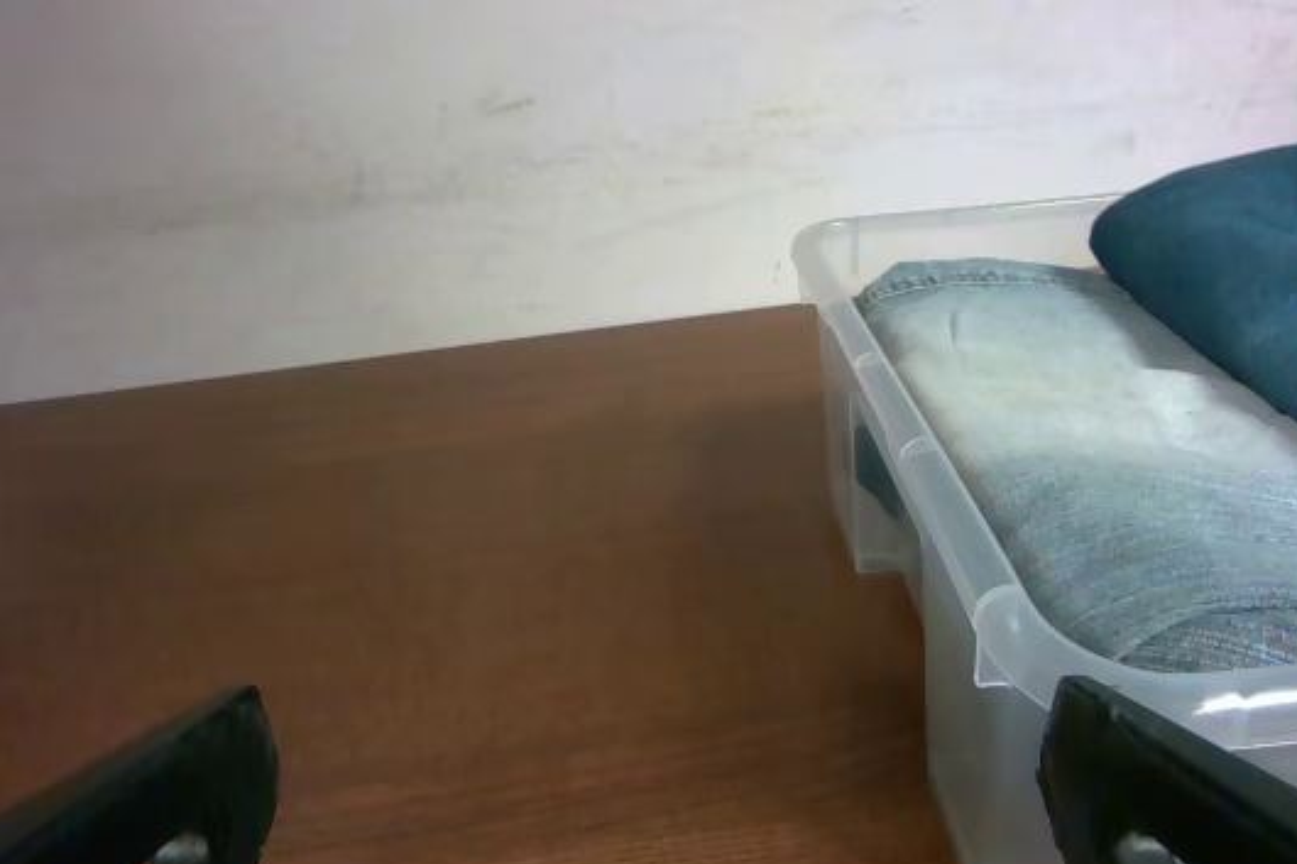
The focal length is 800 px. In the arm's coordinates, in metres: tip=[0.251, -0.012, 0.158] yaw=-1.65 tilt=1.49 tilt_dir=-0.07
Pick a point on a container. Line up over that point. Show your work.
Container: pixel (933, 525)
Spot straight below the gripper: below the picture
Offset right in the picture ≈ 0.060 m
Offset up in the picture ≈ 0.088 m
Picture right, in the arm's axes = (cos(yaw), sin(yaw)) = (cos(-1.65), sin(-1.65)) = (-0.079, -0.997)
Picture up, in the arm's axes = (-sin(yaw), cos(yaw)) = (0.997, -0.079)
Move = offset right × picture right + offset up × picture up = 0.060 × (-0.079, -0.997) + 0.088 × (0.997, -0.079) = (0.083, -0.067) m
Goal = tip + move = (0.251, -0.012) + (0.083, -0.067) = (0.334, -0.079) m
Length of the move = √(0.083² + (-0.067)²) = 0.107 m
Lined up before moving (within 0.02 m)? 0.107 ≥ 0.02, so no
